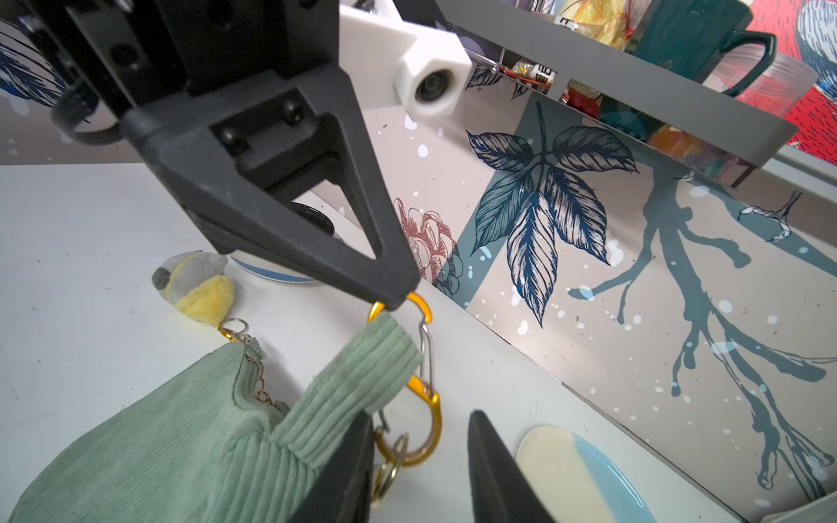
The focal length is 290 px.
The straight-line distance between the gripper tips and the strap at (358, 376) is 0.025 m.
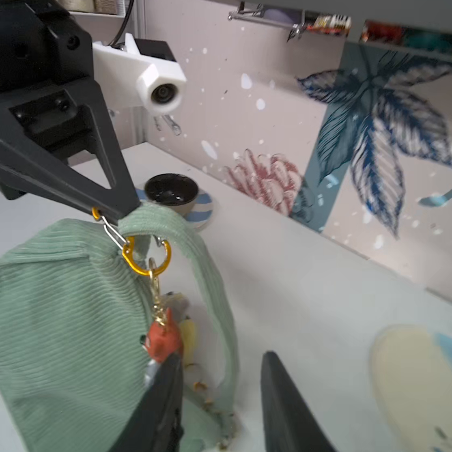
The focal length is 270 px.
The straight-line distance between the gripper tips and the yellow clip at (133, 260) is 0.071 m.
